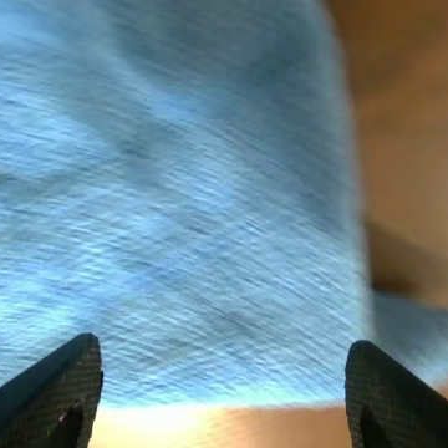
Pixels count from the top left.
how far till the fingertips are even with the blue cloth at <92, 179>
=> Around 2.6in forward.
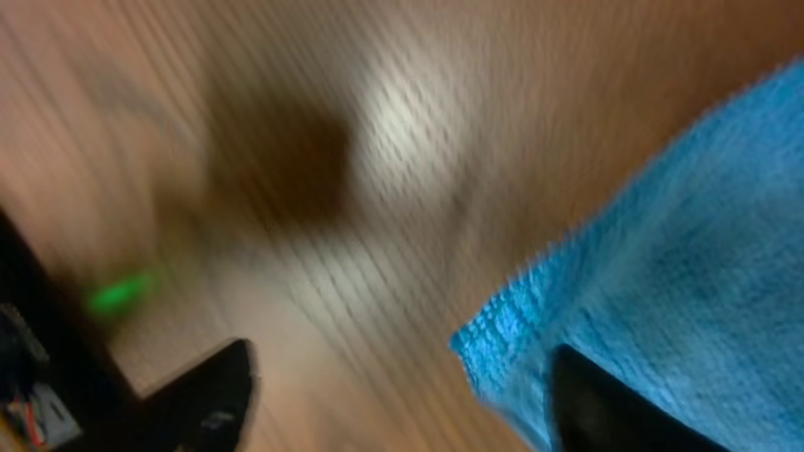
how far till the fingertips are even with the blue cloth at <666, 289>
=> Around 1.2in forward.
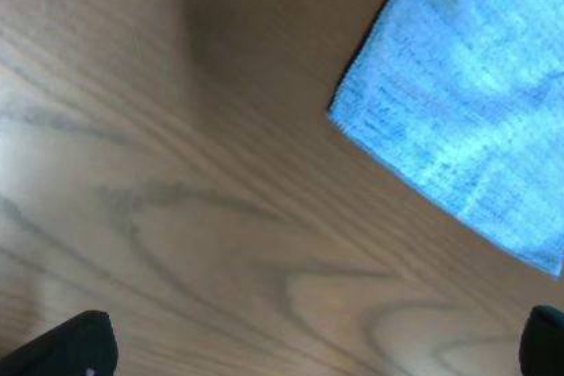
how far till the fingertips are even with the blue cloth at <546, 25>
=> Around 10.4in forward.
